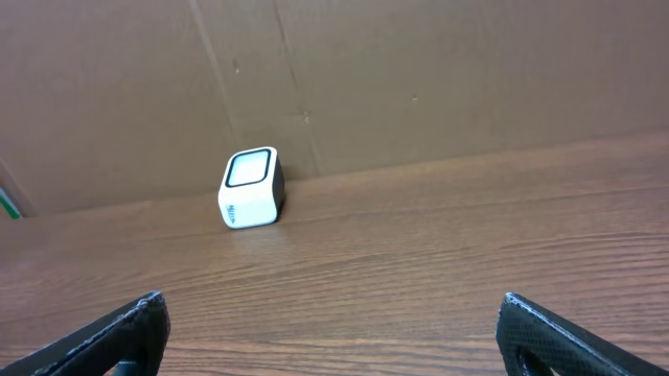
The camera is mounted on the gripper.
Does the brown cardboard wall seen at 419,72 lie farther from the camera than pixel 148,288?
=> yes
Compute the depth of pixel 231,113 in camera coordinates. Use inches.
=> 25.4in
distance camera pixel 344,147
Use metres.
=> 0.636m
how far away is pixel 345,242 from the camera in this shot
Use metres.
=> 0.443m
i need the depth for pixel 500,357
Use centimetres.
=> 26.0cm
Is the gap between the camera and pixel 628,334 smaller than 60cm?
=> yes
